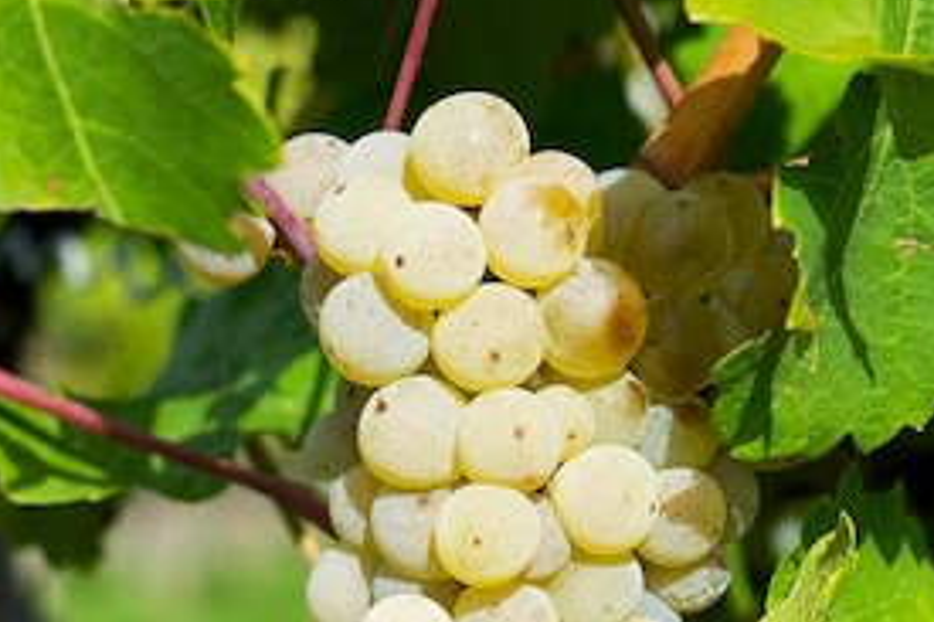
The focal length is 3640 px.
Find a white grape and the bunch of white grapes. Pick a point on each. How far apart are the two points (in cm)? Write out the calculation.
White grape: pixel (467, 147), depth ≈ 50.4 cm
Bunch of white grapes: pixel (504, 535), depth ≈ 50.1 cm
Gap across the image ≈ 5.4 cm
Depth gap = 50.4 - 50.1 = 0.3 cm
Total distance = sqrt(gap across the image^2 + depth gap^2) = sqrt(5.4^2 + 0.3^2) = 5.4 cm
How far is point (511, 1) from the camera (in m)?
0.614
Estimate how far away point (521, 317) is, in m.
0.506
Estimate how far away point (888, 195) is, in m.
0.510
